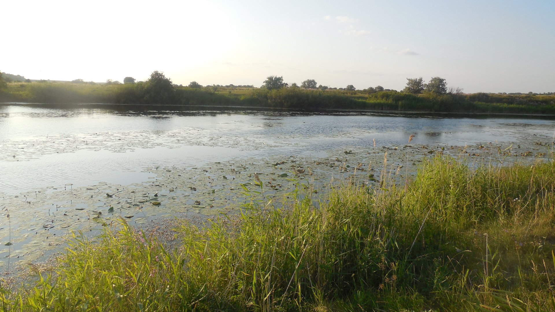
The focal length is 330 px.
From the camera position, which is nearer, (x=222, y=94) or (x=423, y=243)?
(x=423, y=243)

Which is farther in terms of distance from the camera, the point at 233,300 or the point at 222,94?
the point at 222,94

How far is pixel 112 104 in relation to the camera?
41.2m

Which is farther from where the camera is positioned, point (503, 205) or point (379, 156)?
point (379, 156)

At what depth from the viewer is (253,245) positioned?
364 centimetres

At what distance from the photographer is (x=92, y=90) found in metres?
42.4

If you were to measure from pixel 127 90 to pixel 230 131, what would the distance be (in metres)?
29.6

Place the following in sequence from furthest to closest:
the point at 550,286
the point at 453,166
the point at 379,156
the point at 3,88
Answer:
the point at 3,88 > the point at 379,156 > the point at 453,166 > the point at 550,286

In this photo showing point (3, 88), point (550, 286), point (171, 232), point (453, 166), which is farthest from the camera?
point (3, 88)

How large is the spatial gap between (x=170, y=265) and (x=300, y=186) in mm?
4381

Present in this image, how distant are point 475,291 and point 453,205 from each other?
2.64 m

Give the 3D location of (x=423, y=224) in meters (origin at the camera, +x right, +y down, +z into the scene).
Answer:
(1.93, 0.91, 4.30)

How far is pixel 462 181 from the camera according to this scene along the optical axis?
19.3 ft

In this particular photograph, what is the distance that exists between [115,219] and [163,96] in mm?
41264

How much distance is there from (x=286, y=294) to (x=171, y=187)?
16.3 feet

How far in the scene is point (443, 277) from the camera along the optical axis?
11.4ft

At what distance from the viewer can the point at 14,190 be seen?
6.99 metres

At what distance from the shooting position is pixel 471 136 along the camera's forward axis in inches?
787

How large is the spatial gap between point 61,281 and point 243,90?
6165cm

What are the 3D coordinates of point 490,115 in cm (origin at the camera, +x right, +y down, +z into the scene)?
(2968, -570, 4541)

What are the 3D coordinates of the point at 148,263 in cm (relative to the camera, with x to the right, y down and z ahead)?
(-124, 103, 312)

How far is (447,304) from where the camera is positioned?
3.09 m

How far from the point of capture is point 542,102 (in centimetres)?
5409
